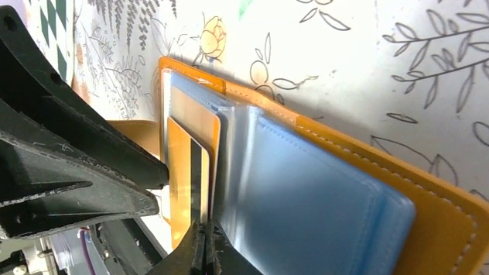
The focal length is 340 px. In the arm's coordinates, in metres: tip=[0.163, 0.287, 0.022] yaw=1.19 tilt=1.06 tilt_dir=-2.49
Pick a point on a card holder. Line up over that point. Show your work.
Card holder: at (456, 232)
Where the gripper would land: (236, 214)
Error right in the image ≈ 0.086 m
Error up in the image ≈ 0.035 m, after correcting for the viewing angle (in raw pixels, the point is below the landing spot)
Image right, in the arm's axes = (cos(yaw), sin(yaw)) = (cos(1.19), sin(1.19)) = (0.372, 0.928)
Image up, in the arm's axes = (-sin(yaw), cos(yaw)) = (-0.928, 0.372)
Move = error right × image right + error up × image up = 0.086 × (0.372, 0.928) + 0.035 × (-0.928, 0.372) = (0.000, 0.093) m
New position = tip + move = (0.163, 0.287) + (0.000, 0.093) = (0.163, 0.380) m
Distance to move = √(0.000² + 0.093²) = 0.093 m
Lined up already (within 0.02 m)? 0.093 ≥ 0.02, so no
